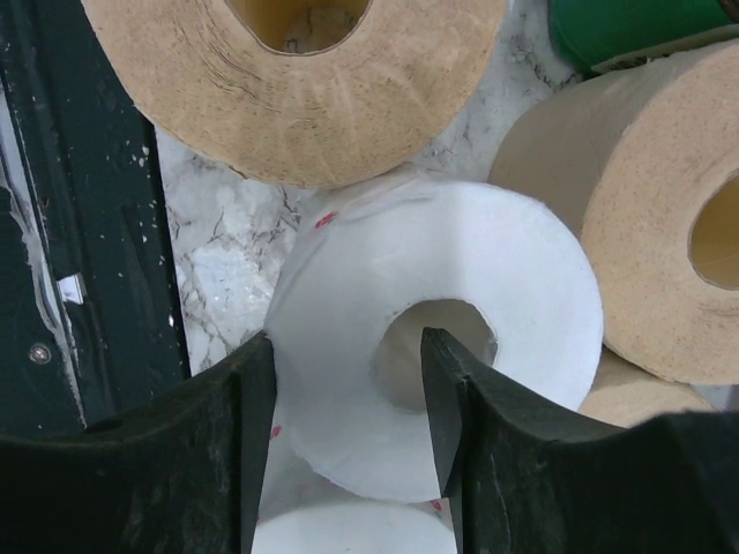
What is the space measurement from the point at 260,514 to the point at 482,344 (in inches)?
3.93

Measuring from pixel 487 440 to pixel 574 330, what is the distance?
8.3 cm

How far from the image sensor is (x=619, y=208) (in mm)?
139

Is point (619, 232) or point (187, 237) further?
point (187, 237)

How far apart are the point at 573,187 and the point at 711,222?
2.58 inches

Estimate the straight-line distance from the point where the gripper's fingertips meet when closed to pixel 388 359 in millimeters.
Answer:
15

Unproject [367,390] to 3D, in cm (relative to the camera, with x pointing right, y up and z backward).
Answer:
(-0.1, -3.5, -14.3)

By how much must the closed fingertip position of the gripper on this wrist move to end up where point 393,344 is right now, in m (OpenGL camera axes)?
(0.014, -0.004, -0.003)

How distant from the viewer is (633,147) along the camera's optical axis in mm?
134

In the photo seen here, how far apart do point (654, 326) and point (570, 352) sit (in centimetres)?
3.4

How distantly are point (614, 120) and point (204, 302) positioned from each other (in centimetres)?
21.2

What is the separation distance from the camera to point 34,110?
217 millimetres

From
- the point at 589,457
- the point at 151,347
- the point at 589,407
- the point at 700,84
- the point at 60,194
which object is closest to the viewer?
the point at 589,457

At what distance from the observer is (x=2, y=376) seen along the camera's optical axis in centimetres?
25.6

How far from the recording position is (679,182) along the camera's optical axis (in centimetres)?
13.8

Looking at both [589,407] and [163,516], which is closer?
[163,516]

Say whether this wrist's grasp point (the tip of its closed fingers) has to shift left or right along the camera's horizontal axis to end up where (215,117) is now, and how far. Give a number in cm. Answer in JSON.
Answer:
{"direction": "left", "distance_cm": 3.6}

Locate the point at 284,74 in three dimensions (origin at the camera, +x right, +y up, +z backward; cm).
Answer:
(-2.4, 5.6, -12.3)

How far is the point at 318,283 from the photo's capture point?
0.427 feet

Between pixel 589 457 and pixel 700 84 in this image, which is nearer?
pixel 589 457

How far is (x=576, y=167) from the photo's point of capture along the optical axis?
6.00 inches

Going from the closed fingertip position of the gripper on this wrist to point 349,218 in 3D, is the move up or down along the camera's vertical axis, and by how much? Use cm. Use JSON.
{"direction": "up", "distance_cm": 3.5}

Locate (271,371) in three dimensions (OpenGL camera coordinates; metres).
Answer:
(-0.029, -0.027, -0.131)

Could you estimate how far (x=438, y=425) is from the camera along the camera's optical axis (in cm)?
11.6

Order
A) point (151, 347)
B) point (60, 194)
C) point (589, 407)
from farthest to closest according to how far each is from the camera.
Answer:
1. point (151, 347)
2. point (60, 194)
3. point (589, 407)

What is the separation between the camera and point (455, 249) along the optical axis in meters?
0.13
